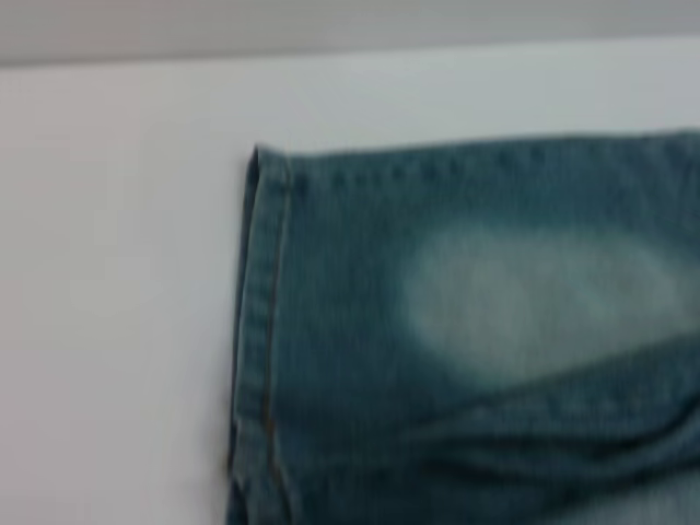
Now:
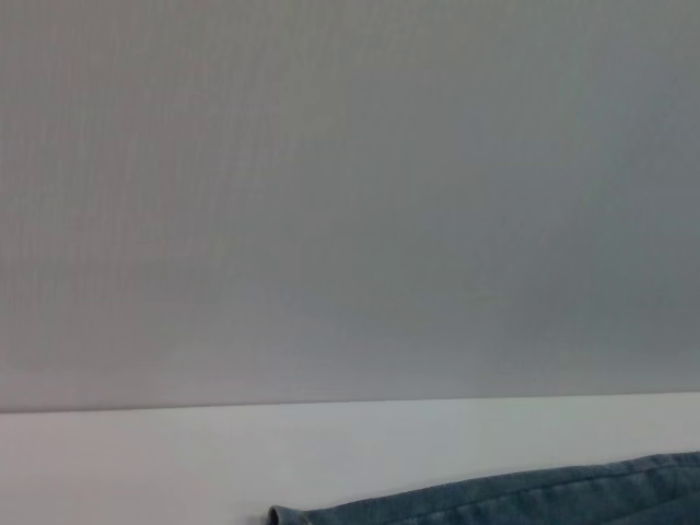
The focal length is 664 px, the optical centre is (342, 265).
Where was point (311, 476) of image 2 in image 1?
[438, 113]
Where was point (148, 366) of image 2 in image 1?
[303, 28]
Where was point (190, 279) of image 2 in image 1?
out of view
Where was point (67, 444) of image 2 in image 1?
[252, 92]
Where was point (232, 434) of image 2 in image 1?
[374, 84]
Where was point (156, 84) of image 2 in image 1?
out of view
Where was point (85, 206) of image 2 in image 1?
out of view
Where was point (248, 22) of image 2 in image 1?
out of view
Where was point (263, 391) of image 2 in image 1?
[397, 49]
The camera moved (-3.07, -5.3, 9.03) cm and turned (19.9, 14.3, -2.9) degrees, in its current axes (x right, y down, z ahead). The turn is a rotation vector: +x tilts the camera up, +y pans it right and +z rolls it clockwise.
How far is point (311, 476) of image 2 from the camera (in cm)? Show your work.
In image 1: (438, 113)
Lens distortion: small
Without the rotation = (438, 113) rotated by (-19.9, -14.3, 2.9) degrees = (271, 349)
Shift in y = 349 - 476 = -127 px
Pixels from centre = 349 - 265 = 84 px
Depth = (focal length * move down - pixels from centre * move ahead) / shift = (664 * (-5.3) - 84 * 9.03) / (-127) = (-3519.2 - 758.52) / (-127) = -4277.72 / (-127) = 33.7 cm
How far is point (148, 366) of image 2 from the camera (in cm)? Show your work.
In image 1: (303, 28)
Lens distortion: small
Without the rotation = (303, 28) rotated by (-19.9, -14.3, 2.9) degrees = (143, 258)
Shift in y = 258 - 366 = -108 px
Pixels from centre = 258 - 265 = -7 px
Depth = (focal length * move down - pixels from centre * move ahead) / shift = (664 * (-5.3) - (-7) * 9.03) / (-108) = (-3519.2 - (-63.21)) / (-108) = -3455.99 / (-108) = 32.0 cm
